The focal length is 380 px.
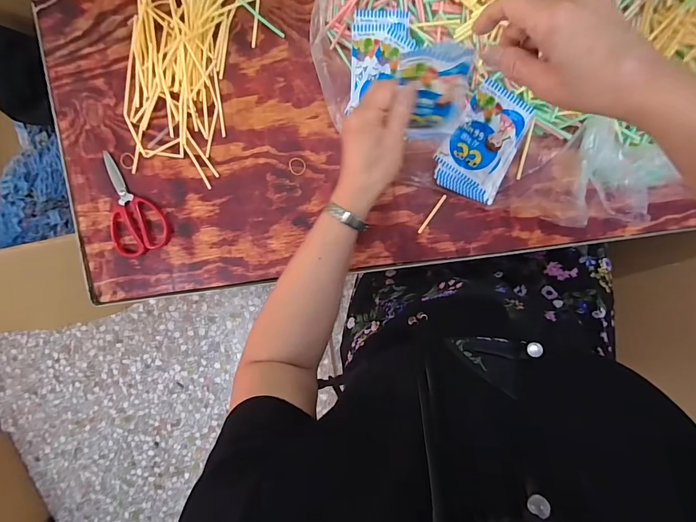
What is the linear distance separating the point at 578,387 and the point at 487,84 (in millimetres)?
327

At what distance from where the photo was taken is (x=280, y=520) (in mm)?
203

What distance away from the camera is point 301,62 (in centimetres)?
48.4

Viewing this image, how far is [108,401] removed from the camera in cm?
129.6

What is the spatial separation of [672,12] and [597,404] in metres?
0.416

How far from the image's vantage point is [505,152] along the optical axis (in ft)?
1.446

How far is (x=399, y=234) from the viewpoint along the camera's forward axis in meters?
0.494

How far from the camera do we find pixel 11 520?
49.14 inches

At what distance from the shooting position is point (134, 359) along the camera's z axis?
49.30 inches

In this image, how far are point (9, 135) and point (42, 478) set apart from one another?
119.8cm

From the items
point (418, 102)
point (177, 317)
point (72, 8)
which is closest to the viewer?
point (418, 102)

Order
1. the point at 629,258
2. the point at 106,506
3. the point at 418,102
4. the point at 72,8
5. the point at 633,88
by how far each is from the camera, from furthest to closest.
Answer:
the point at 106,506
the point at 629,258
the point at 72,8
the point at 418,102
the point at 633,88

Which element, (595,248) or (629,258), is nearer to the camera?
(595,248)

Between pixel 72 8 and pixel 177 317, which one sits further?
pixel 177 317

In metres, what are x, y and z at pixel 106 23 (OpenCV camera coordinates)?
(-0.322, -0.316, 0.505)

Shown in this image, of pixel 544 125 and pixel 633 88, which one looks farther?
pixel 544 125

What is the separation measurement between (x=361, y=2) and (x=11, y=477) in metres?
1.756

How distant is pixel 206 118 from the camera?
50.2cm

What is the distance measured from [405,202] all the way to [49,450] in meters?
1.615

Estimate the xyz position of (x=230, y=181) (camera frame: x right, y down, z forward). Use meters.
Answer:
(-0.160, -0.108, 0.512)

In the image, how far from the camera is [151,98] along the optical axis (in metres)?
0.503

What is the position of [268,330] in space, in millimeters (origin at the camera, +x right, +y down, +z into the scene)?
(-80, 70, 380)

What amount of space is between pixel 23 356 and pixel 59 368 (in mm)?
137
